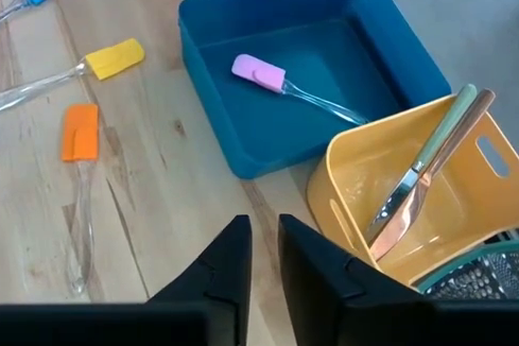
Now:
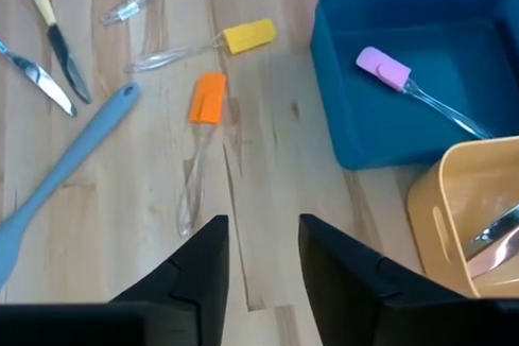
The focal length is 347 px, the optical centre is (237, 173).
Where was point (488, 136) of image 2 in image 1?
[365, 121]
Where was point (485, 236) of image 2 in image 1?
[384, 212]
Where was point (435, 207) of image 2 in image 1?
[331, 199]
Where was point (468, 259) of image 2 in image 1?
[371, 242]
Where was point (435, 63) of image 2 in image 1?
[306, 61]
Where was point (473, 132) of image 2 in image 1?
[352, 120]
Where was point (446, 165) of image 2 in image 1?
[331, 156]
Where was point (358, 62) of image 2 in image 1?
[233, 70]
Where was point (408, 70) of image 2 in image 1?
[282, 72]
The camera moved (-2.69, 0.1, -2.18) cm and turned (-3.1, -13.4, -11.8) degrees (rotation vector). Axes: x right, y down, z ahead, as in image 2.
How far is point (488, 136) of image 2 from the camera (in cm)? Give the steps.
Match in image 1: (365, 121)
Lens distortion: small
With the camera's turn undone = (365, 121) rotated by (3.1, 13.4, 11.8) degrees = (481, 134)
Shift in x = 481 − 488 = -7 px, too small to triangulate
Depth ≈ 37.8 cm
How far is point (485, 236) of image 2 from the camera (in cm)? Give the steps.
Match in image 1: (384, 212)
Lens distortion: small
With the camera's turn undone = (384, 212) rotated by (3.1, 13.4, 11.8) degrees = (479, 239)
Shift in x = 479 − 485 = -6 px, too small to triangulate
Depth ≈ 32.3 cm
